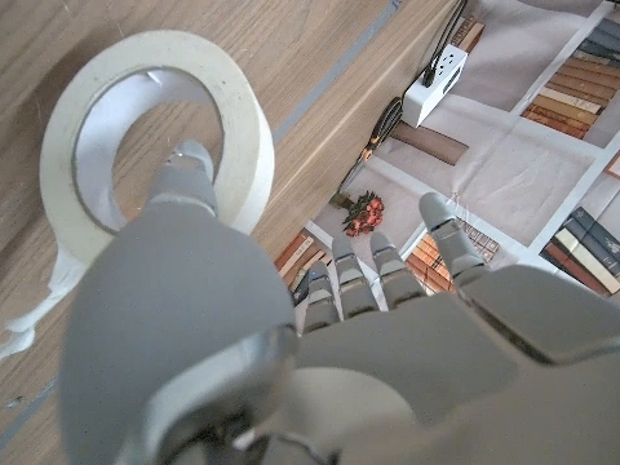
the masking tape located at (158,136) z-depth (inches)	9.6
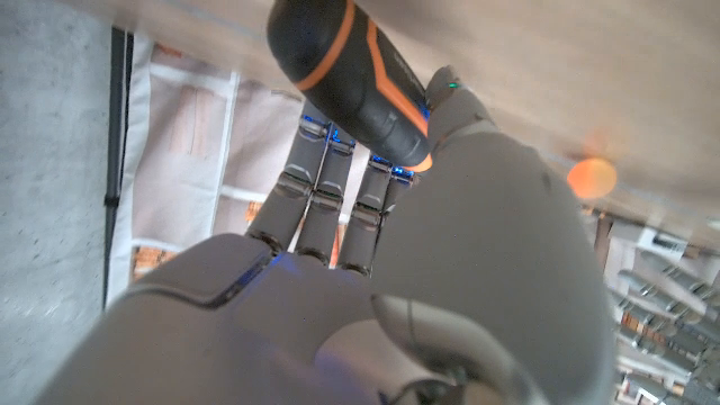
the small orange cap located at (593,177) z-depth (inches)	10.9
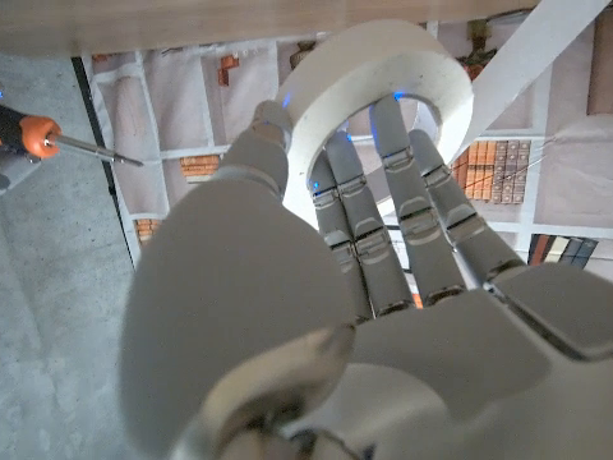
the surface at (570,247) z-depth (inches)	17.2
